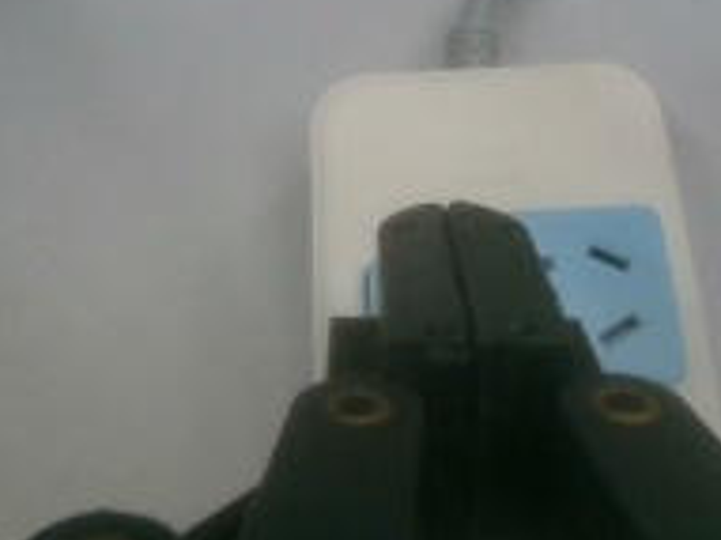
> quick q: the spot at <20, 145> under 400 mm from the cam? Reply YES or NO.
YES.
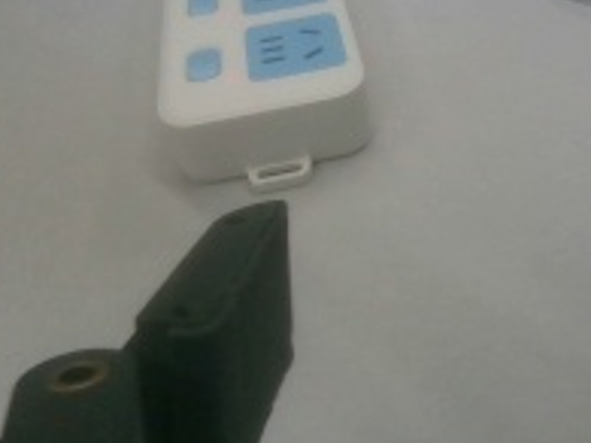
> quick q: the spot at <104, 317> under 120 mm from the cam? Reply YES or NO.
NO.
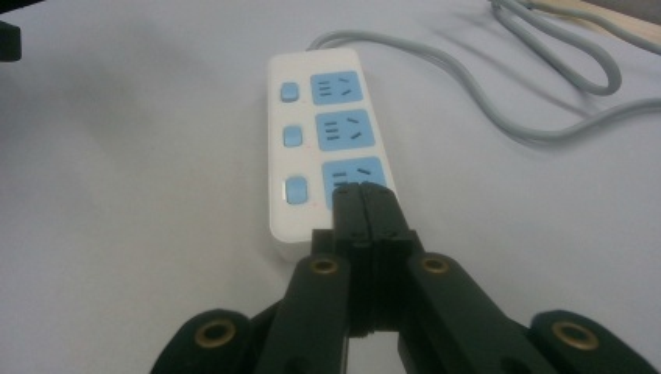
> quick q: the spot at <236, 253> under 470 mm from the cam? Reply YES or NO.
YES.
